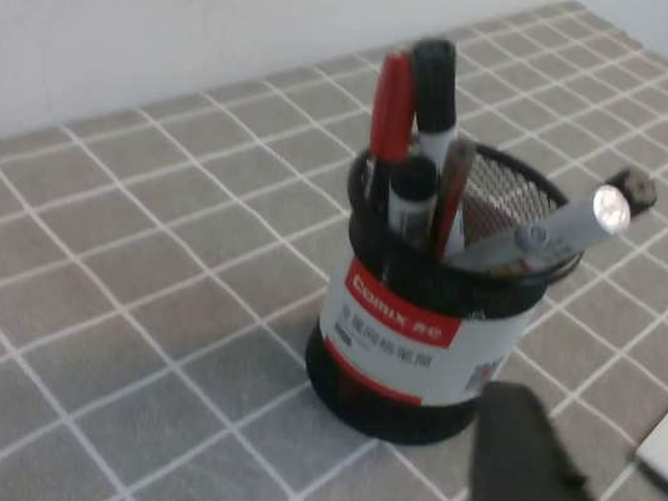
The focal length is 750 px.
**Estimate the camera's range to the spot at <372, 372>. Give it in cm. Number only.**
28.9

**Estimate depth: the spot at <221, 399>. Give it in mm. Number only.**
306

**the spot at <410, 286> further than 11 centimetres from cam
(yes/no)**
yes

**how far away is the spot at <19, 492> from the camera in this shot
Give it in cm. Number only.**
26.0

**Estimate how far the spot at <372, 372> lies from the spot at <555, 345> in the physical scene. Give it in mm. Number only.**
129

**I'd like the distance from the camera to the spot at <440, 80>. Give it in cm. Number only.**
26.7

